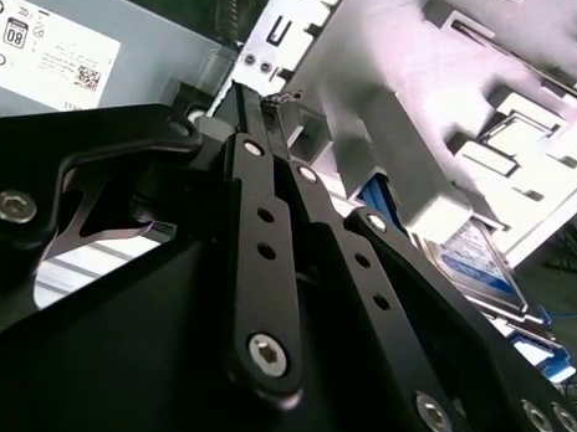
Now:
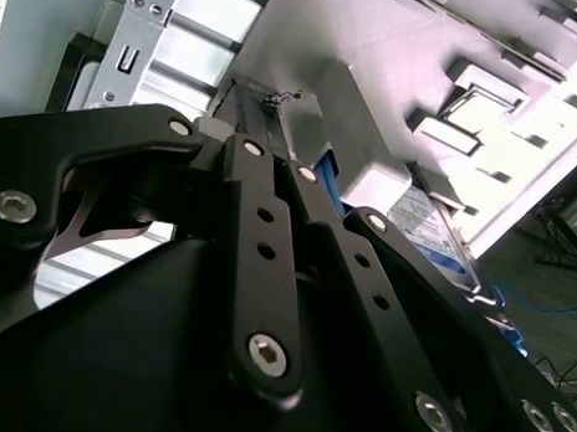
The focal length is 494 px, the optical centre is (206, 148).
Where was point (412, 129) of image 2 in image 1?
[453, 152]
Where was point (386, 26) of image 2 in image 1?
[432, 56]
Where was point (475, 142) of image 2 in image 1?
[513, 163]
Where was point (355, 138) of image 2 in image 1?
[414, 168]
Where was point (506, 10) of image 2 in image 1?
[548, 42]
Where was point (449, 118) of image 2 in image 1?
[489, 142]
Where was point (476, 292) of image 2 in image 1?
[525, 311]
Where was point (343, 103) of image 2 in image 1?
[395, 131]
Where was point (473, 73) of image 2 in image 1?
[514, 101]
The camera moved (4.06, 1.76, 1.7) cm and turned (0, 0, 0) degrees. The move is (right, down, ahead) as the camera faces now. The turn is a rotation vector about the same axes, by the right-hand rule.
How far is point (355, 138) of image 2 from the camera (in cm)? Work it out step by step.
Same point in image 1: (414, 168)
Lens distortion: small
Corrected for the turn = (414, 168) rotated by (0, 0, 0) degrees = (414, 168)
Shift in x = 414 − 355 = 59 px
Pixels from centre = 414 − 206 = 208 px
Depth = (focal length × move right − pixels from centre × move ahead) / shift = (494 × 4.06 − 208 × 1.7) / 59 = (2005.64 − 353.6) / 59 = 1652.04 / 59 = 28.0 cm
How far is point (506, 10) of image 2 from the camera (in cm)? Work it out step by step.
Same point in image 1: (548, 42)
Lens distortion: small
Corrected for the turn = (548, 42) rotated by (0, 0, 0) degrees = (548, 42)
Shift in x = 548 − 506 = 42 px
Pixels from centre = 548 − 206 = 342 px
Depth = (focal length × move right − pixels from centre × move ahead) / shift = (494 × 4.06 − 342 × 1.7) / 42 = (2005.64 − 581.4) / 42 = 1424.24 / 42 = 33.9 cm
